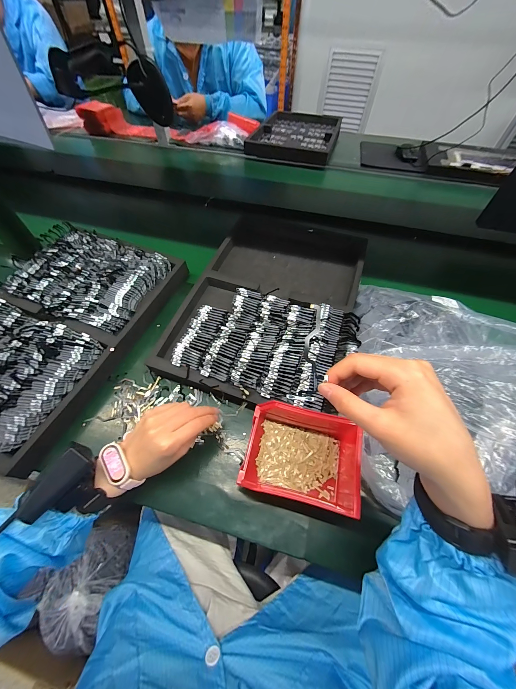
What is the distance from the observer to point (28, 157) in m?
1.01

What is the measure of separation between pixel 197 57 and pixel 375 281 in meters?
1.18

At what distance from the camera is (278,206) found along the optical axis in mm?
992

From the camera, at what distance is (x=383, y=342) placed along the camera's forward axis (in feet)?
1.29

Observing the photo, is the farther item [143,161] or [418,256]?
[143,161]

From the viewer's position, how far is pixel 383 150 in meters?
0.91

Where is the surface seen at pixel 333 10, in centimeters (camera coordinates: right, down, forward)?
(53.2, -233.5, 176.7)

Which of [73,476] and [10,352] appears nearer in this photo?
[73,476]

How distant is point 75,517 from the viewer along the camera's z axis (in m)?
0.27

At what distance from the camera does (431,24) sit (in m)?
1.61

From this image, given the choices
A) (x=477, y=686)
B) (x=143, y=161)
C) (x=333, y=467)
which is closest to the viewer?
(x=477, y=686)

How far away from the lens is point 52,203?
108.7cm

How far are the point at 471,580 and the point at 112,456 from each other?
34.6cm

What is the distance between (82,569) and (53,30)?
85.89 inches

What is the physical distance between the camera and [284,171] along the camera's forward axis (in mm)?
909

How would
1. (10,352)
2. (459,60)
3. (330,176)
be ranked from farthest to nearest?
(459,60)
(330,176)
(10,352)

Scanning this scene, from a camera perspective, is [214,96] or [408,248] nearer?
[408,248]

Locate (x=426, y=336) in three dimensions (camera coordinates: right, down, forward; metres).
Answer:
(0.240, -0.012, 0.359)

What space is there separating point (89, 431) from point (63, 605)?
62.4 cm

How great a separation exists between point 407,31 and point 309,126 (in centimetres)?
155.0

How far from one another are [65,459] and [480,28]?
2.75 metres

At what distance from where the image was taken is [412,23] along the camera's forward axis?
165.7cm

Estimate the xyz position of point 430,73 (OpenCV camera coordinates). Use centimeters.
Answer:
(119.8, -188.1, 175.4)
